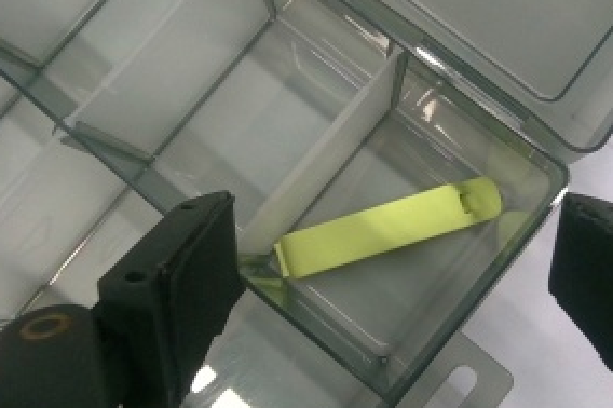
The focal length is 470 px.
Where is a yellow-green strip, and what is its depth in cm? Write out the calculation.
Pixel: (387, 229)
Endpoints: (278, 261), (499, 192)
Apparent size = √((499 - 278)² + (261 - 192)²) = 232 px
Physical size ≈ 6.7 cm
Distance = focal length · physical size / apparent size = 470 · 6.7 / 232 = 13.6 cm
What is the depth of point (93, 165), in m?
0.12
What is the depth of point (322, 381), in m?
0.14
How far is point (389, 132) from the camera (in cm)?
14.6
